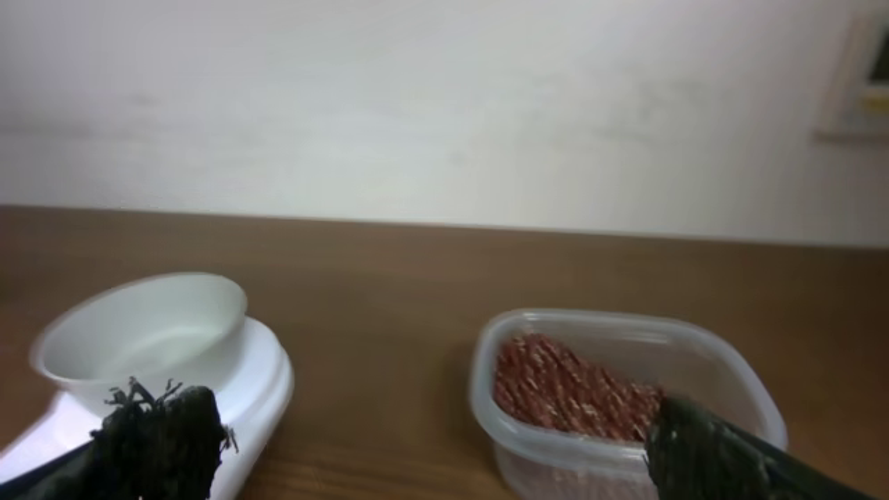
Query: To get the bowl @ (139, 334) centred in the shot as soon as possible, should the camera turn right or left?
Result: left
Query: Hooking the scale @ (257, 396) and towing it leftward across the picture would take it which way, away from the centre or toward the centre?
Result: away from the centre
